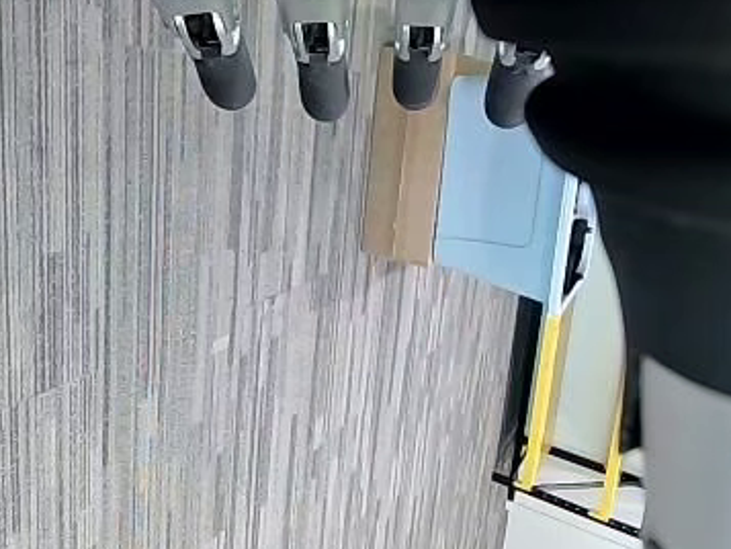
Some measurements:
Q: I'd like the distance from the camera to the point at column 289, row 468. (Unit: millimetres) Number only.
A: 1118
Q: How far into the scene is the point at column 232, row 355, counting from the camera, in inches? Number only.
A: 35.9
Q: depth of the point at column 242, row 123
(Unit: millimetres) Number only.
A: 820
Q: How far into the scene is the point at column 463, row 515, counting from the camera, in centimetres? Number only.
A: 223.8
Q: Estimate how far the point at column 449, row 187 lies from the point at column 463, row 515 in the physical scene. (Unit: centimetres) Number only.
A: 151.3
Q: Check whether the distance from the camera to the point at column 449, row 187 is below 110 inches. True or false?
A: True
